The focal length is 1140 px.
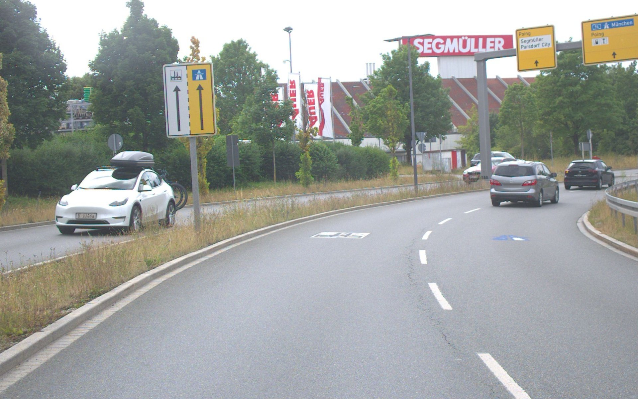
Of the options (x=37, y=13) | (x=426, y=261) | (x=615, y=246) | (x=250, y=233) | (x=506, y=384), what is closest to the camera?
(x=506, y=384)

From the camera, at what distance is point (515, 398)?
7817 millimetres

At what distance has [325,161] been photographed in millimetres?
70010

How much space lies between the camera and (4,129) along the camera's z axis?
32577mm

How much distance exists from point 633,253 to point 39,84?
1161 inches

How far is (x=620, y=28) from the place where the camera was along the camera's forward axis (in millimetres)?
52718

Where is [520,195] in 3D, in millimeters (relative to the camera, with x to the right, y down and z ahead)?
(6999, -10, 39134)

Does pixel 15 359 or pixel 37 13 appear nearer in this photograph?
pixel 15 359

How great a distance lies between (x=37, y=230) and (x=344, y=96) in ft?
170

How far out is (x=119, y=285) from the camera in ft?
45.4

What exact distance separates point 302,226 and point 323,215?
14.7ft

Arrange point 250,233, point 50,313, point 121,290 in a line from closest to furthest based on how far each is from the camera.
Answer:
point 50,313, point 121,290, point 250,233

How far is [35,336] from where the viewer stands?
32.3 feet

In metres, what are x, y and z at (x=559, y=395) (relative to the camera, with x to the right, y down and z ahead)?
(1.70, 1.40, 7.99)

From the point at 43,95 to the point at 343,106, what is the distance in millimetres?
35280

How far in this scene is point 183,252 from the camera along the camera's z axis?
19686 millimetres

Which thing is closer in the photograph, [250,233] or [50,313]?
[50,313]

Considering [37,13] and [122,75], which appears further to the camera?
[122,75]

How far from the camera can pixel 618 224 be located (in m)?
28.2

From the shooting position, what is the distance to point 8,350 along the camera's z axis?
30.5ft

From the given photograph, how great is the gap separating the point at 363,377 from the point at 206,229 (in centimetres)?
1479

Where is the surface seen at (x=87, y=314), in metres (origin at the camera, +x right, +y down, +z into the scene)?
(-2.24, 1.16, 11.14)

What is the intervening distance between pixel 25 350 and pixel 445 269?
31.3 ft
